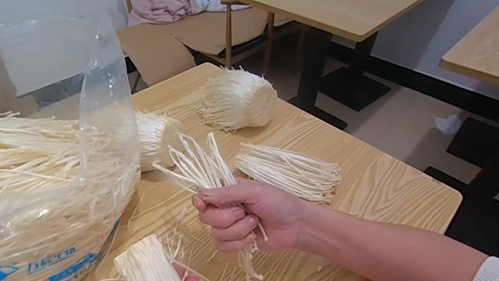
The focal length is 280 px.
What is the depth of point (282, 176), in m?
0.415
